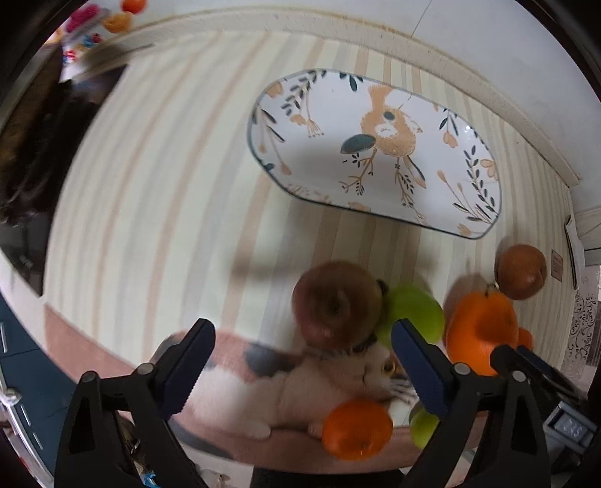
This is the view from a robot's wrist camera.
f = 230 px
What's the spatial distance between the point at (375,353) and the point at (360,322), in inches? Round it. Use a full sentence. Going straight from the point at (375,353) to the point at (360,322) covers 3 in.
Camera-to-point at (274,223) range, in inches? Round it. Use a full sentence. The z-distance from the camera to the point at (274,223) is 7 in.
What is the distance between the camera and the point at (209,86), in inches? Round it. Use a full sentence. From where the picture was taken, the point at (209,86) is about 8 in away.
